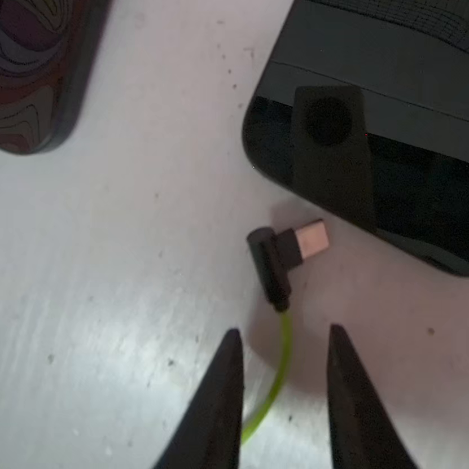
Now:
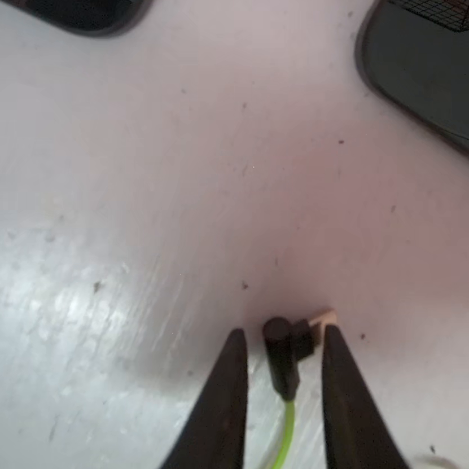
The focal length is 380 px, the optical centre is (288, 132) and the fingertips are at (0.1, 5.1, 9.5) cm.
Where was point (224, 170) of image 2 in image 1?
[144, 253]
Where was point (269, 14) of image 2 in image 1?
[169, 115]
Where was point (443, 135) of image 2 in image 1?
[343, 216]
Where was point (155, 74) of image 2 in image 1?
[84, 175]
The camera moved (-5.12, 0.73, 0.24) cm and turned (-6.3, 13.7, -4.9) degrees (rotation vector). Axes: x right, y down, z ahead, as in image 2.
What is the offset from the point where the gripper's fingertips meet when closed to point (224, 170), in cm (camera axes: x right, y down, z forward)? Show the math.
In image 1: (144, 253)
Lens distortion: small
Corrected for the turn = (144, 253) rotated by (6.3, -13.7, 4.9) degrees = (24, 203)
Disparity in x = 24 - 224 = -200 px
Pixels from centre = 24 - 288 = -264 px
Depth = (focal length * move right - pixels from centre * move ahead) / disparity = (380 * (-5.12) - (-264) * 0.24) / (-200) = (-1945.6 - (-63.36)) / (-200) = -1882.24 / (-200) = 9.4 cm
Right of the camera = (x - centre x) * depth / focal length = (224 - 288) * 9.4 / 380 = -1.6 cm
Down from the camera = (y - centre y) * depth / focal length = (170 - 132) * 9.4 / 380 = 0.9 cm
Offset = (right, down, depth) - fingertips = (-1.6, 0.9, 9.4) - (0.1, 5.1, 9.5) = (-1.7, -4.2, -0.1) cm
Between the fingers? no
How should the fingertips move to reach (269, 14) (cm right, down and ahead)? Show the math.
In image 1: (169, 115)
Lens distortion: small
Corrected for the turn = (169, 115) rotated by (6.3, -13.7, 4.9) degrees = (61, 52)
Disparity in x = 61 - 269 = -208 px
Pixels from centre = 61 - 288 = -227 px
Depth = (focal length * move right - pixels from centre * move ahead) / disparity = (380 * (-5.12) - (-227) * 0.24) / (-208) = (-1945.6 - (-54.48)) / (-208) = -1891.12 / (-208) = 9.1 cm
Right of the camera = (x - centre x) * depth / focal length = (269 - 288) * 9.1 / 380 = -0.5 cm
Down from the camera = (y - centre y) * depth / focal length = (14 - 132) * 9.1 / 380 = -2.8 cm
Offset = (right, down, depth) - fingertips = (-0.5, -2.8, 9.1) - (0.1, 5.1, 9.5) = (-0.6, -7.9, -0.4) cm
Between the fingers? no
